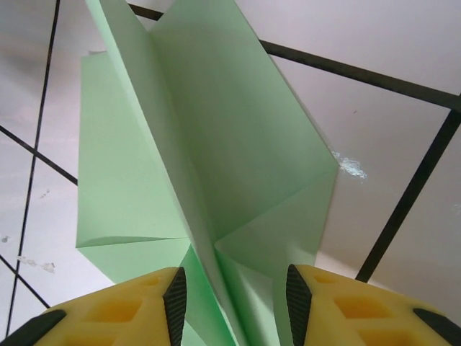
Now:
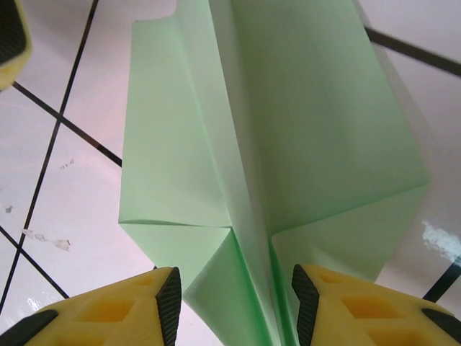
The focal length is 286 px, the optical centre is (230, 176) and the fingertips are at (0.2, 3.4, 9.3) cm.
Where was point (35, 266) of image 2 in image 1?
[31, 290]
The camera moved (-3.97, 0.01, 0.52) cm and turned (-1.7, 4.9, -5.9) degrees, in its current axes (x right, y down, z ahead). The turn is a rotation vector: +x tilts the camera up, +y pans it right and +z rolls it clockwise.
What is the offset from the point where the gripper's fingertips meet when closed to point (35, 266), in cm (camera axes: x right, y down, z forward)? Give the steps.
In image 1: (31, 290)
Lens distortion: small
Corrected for the turn = (31, 290) rotated by (1.7, -4.9, 5.9) degrees = (-16, 264)
Shift in x = -16 - 35 = -51 px
Pixels from centre = -16 - 230 = -246 px
Depth = (focal length × move right - pixels from centre × move ahead) / shift = (286 × (-3.97) - (-246) × 0.52) / (-51) = (-1135.42 - (-127.92)) / (-51) = -1007.5 / (-51) = 19.8 cm
Right of the camera ≈ -13.7 cm
Down from the camera ≈ 6.3 cm
Offset = (right, down, depth) - fingertips = (-13.7, 6.3, 19.8) - (0.2, 3.4, 9.3) = (-13.9, 2.9, 10.5) cm
If I closed now, would that point be between the fingertips? no
